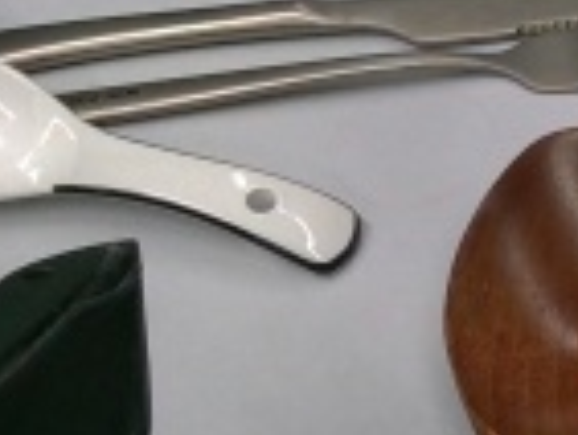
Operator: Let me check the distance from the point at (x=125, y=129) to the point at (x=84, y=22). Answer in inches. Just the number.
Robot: 1.9
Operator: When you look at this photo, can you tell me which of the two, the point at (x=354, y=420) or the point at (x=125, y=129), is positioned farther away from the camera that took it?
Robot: point at (x=125, y=129)
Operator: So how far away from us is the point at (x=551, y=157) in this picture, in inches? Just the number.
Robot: 6.6
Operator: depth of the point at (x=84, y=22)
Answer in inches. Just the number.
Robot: 10.4
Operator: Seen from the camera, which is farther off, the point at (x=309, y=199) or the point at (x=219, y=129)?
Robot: point at (x=219, y=129)
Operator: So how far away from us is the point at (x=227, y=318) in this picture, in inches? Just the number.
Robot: 7.2
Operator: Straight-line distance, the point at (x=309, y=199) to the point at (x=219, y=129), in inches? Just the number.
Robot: 1.7
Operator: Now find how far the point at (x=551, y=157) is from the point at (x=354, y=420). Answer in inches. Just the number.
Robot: 2.4
